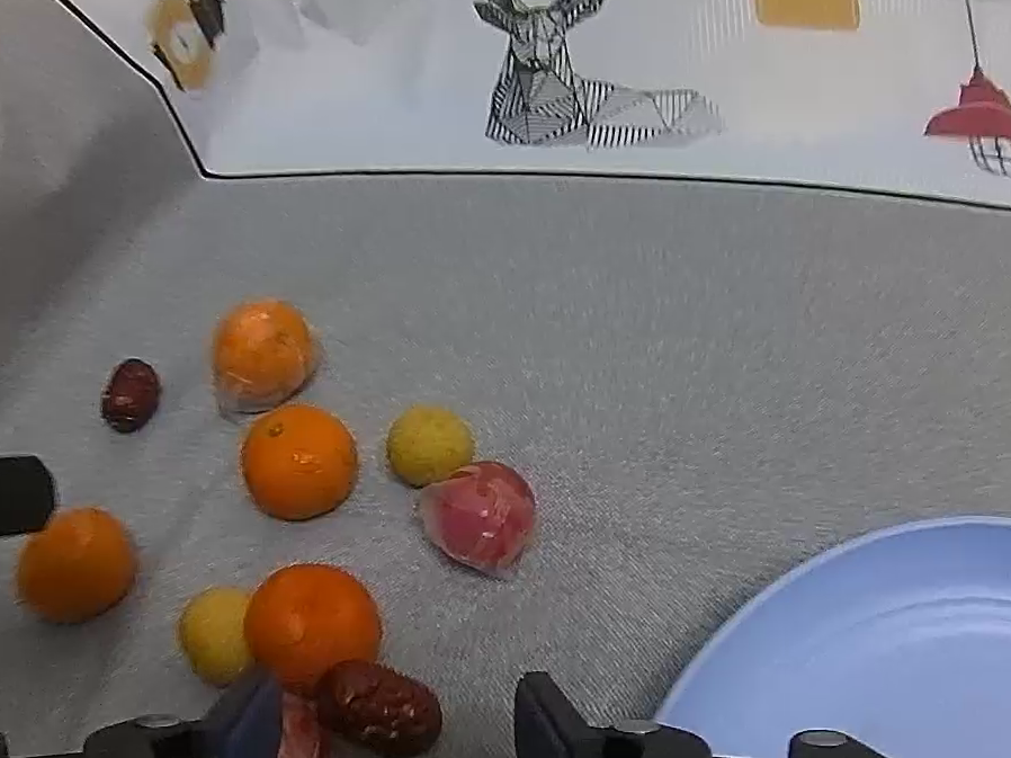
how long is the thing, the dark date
3.4 cm
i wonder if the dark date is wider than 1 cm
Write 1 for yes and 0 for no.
1
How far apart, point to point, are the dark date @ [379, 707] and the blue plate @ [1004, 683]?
16.8 cm
